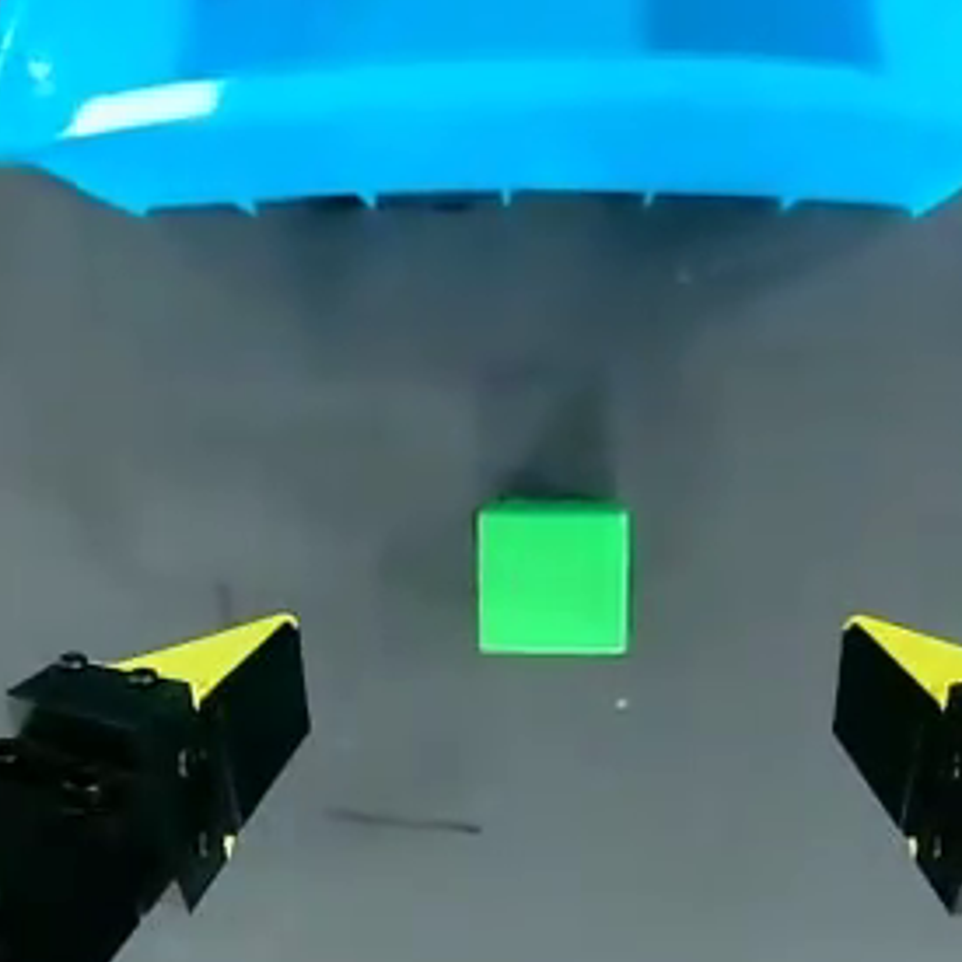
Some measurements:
- will need to grip the green cube at [554, 557], how wide is it
- 2.9 cm
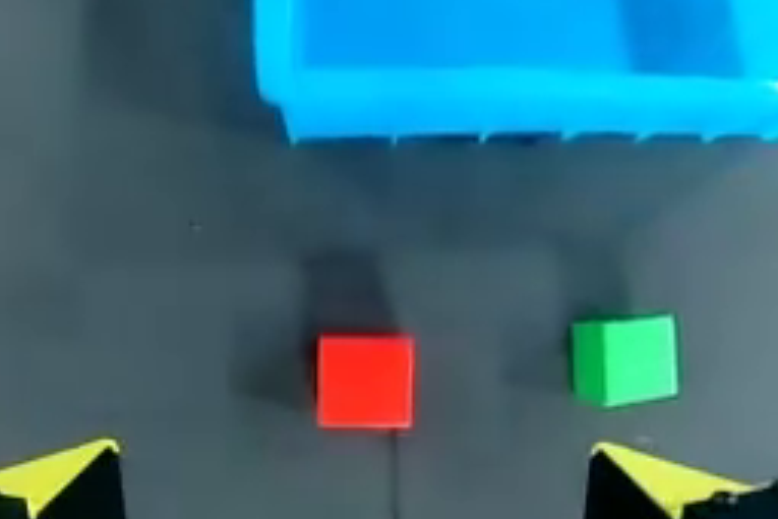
- will need to grip the red cube at [361, 370], how wide is it
- 3.0 cm
